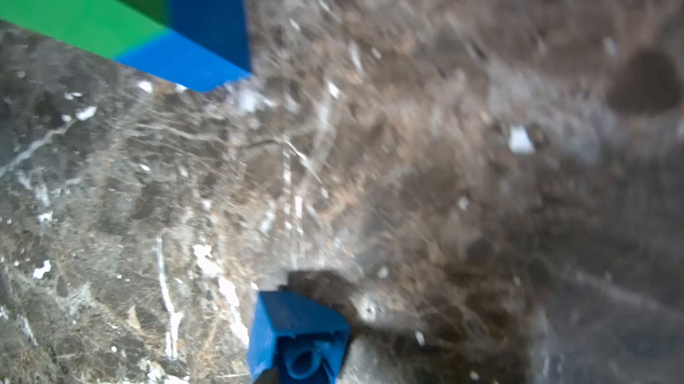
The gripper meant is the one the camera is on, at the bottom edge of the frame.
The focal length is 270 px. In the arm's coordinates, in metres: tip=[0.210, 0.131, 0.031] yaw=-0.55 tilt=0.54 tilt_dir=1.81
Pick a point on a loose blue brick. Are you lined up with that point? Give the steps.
Loose blue brick: at (297, 341)
Going straight down, the gripper lands at: (360, 347)
Error right in the image: about -0.020 m
Error up in the image: about 0.006 m
Image right, in the arm's axes = (cos(yaw), sin(yaw)) = (cos(-0.55), sin(-0.55)) = (0.853, -0.523)
Image up, in the arm's axes = (-sin(yaw), cos(yaw)) = (0.523, 0.853)
Move = error right * image right + error up * image up = -0.020 * (0.853, -0.523) + 0.006 * (0.523, 0.853) = (-0.014, 0.016) m
New position = tip + move = (0.210, 0.131) + (-0.014, 0.016) = (0.196, 0.147) m
Length of the move = sqrt((-0.014)^2 + 0.016^2) = 0.021 m
Lined up (within 0.02 m)? 0.021 >= 0.02, so no
